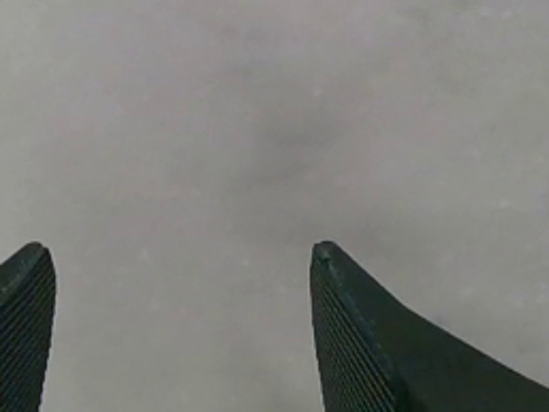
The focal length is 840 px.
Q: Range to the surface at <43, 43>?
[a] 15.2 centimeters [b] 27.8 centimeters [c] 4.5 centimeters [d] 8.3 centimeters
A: [b]
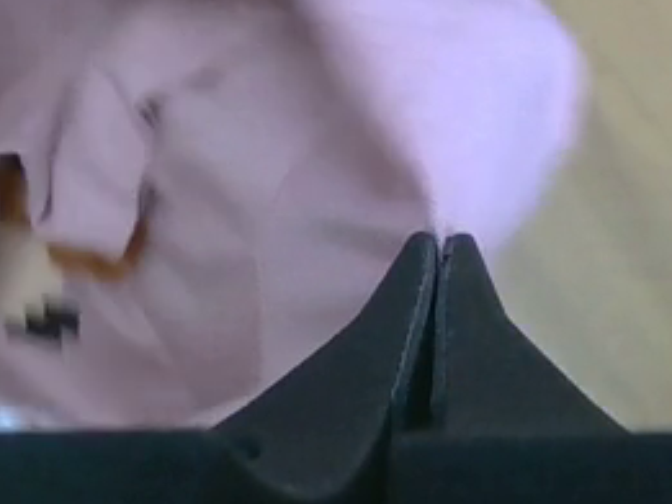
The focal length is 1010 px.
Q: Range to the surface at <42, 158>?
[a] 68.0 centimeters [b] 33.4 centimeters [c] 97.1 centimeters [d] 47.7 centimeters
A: [b]
